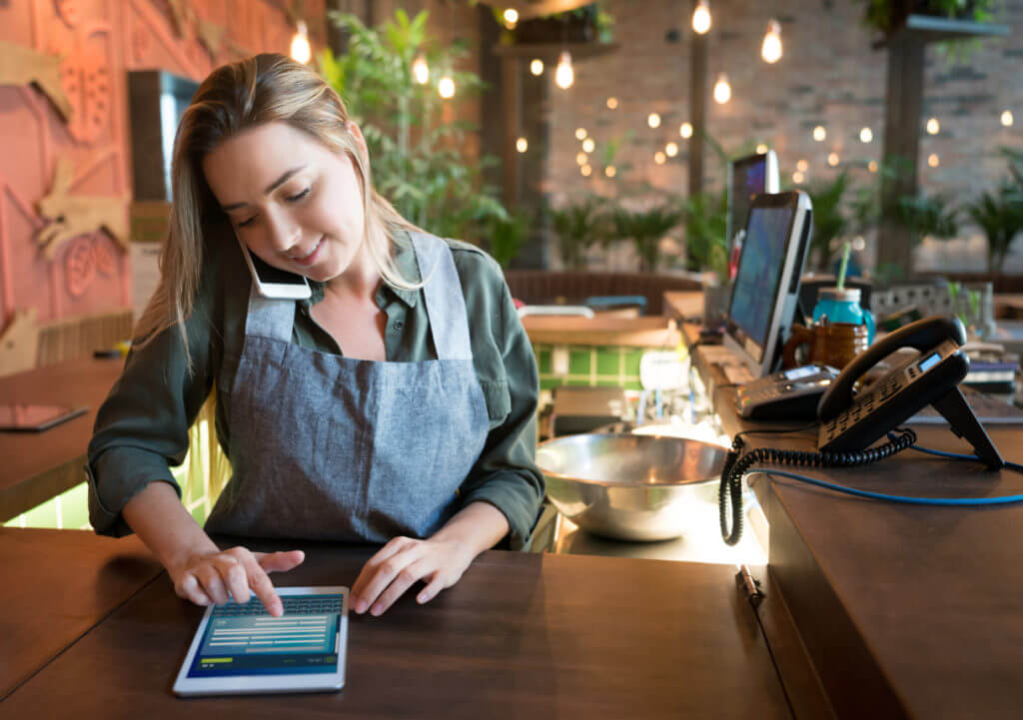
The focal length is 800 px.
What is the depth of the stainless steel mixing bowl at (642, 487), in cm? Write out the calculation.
Opposite edges: (536, 463), (721, 475)
Actual span across the view ≈ 30.8 cm
Span in pixels = √((721 - 536)² + (475 - 463)²) = 185 px
Depth = focal length · actual span / span in pixels = 800 · 30.8 / 185 = 133.2 cm
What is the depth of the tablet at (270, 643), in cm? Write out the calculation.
Opposite edges: (187, 650), (347, 645)
Actual span across the view ≈ 15.6 cm
Span in pixels = √((347 - 187)² + (650 - 645)²) = 160 px
Depth = focal length · actual span / span in pixels = 800 · 15.6 / 160 = 78.0 cm
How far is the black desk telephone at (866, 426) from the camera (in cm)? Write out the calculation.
Opposite edges: (718, 510), (1022, 465)
Actual span across the view ≈ 39.9 cm
Span in pixels = √((1022 - 718)² + (510 - 465)²) = 307 px
Depth = focal length · actual span / span in pixels = 800 · 39.9 / 307 = 104.0 cm
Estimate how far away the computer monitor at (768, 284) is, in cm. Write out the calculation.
Opposite edges: (792, 190), (755, 376)
Actual span across the view ≈ 36.8 cm
Span in pixels = √((792 - 755)² + (376 - 190)²) = 190 px
Depth = focal length · actual span / span in pixels = 800 · 36.8 / 190 = 154.9 cm
